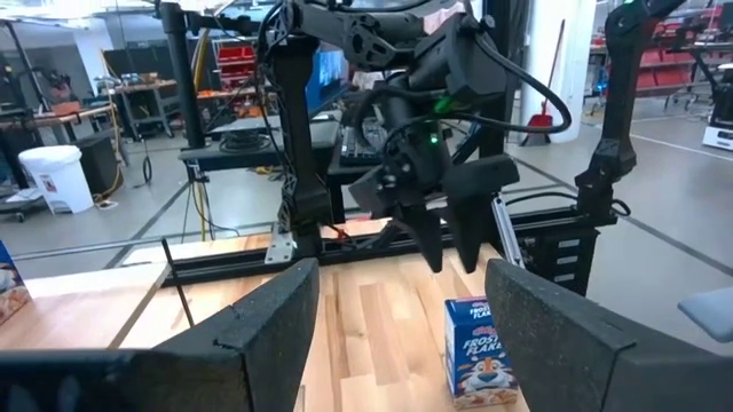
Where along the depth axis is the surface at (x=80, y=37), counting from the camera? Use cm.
That's 445.4 cm.
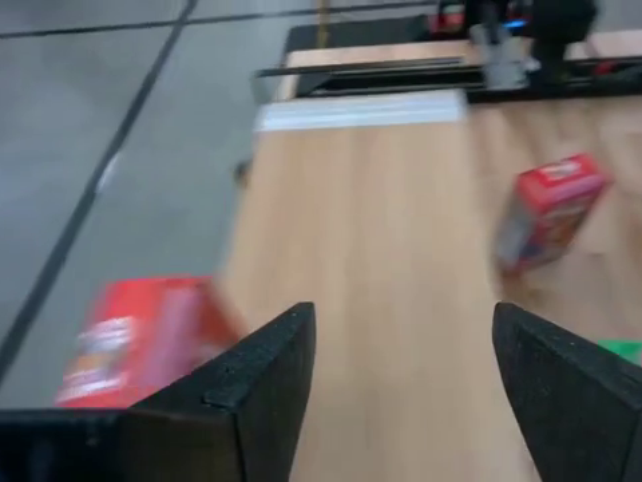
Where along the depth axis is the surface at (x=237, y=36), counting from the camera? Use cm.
That's 260.6 cm.
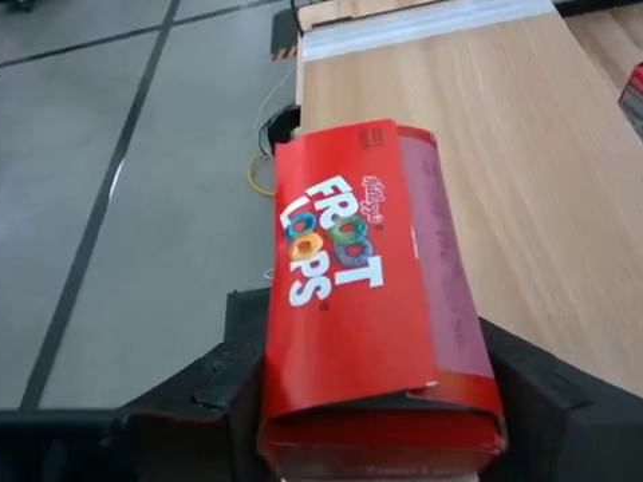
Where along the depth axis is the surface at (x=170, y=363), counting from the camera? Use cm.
That's 135.8 cm.
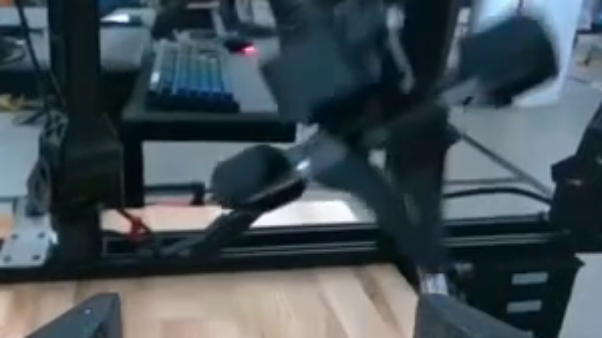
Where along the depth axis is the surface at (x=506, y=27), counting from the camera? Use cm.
That's 32.3 cm.
